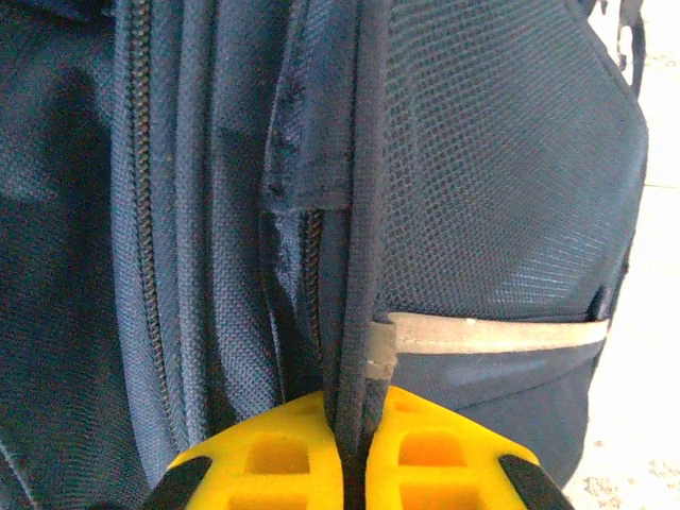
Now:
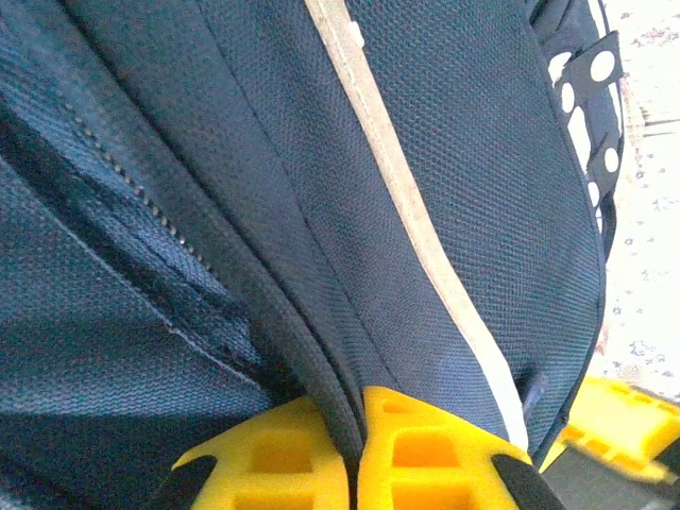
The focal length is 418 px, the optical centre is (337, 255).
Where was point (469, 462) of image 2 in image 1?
on the gripper
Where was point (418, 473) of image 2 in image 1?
on the gripper
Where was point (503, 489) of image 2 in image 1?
on the gripper
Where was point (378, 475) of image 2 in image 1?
on the gripper
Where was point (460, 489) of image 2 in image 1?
on the gripper
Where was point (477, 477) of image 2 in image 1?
on the gripper
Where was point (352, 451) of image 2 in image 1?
on the gripper
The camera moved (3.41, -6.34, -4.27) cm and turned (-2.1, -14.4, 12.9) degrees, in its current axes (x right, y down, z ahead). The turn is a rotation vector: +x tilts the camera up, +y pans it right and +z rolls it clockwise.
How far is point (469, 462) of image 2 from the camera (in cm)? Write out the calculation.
Match in image 1: it moves with the camera, so can't triangulate
Depth by eye ≈ 6.1 cm
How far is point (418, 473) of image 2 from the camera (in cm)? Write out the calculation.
Match in image 1: it moves with the camera, so can't triangulate
Depth by eye ≈ 5.9 cm
